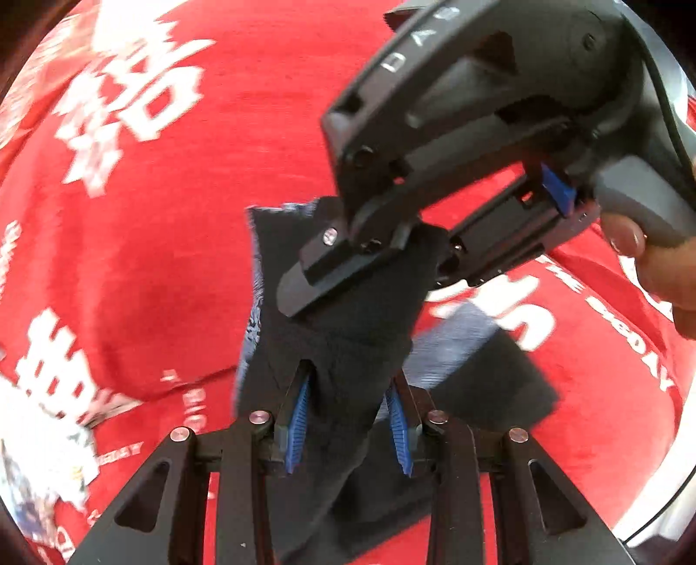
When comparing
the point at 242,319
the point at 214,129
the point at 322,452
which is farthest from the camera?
the point at 242,319

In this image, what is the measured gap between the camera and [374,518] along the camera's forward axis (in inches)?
7.42

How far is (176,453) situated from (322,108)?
344 mm

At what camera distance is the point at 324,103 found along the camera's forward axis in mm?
264

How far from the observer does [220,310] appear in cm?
30.7

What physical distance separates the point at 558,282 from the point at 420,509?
35.0cm

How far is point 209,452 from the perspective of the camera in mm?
64

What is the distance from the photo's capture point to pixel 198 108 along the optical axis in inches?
8.63

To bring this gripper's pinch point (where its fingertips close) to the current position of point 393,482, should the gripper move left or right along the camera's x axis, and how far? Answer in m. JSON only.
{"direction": "right", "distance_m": 0.041}

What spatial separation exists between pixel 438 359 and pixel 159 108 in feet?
1.45

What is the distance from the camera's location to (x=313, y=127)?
0.890 feet

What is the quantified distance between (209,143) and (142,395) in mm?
453

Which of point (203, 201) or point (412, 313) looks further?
point (203, 201)

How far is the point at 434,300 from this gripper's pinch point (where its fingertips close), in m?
0.26

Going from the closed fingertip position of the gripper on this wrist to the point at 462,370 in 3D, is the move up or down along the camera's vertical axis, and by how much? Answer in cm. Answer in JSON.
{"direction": "down", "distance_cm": 4.5}

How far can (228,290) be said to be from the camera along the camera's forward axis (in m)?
0.30

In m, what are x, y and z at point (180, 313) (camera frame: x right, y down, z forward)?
(-0.216, 0.022, 0.294)

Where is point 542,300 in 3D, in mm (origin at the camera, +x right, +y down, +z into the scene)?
(262, 5, 300)

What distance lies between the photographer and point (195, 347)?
323 millimetres

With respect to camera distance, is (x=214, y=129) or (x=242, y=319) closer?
(x=214, y=129)

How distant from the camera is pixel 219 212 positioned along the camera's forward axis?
0.889 feet

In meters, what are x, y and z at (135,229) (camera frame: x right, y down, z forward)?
(-0.264, -0.082, 0.244)

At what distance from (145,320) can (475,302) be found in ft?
1.46

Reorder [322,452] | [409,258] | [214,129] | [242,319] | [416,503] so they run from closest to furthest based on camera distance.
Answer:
1. [409,258]
2. [322,452]
3. [416,503]
4. [214,129]
5. [242,319]

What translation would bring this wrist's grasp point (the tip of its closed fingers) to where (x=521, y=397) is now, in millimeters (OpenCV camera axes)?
(174, 69, 89)

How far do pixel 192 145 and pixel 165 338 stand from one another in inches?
10.03

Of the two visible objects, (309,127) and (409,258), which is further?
(309,127)
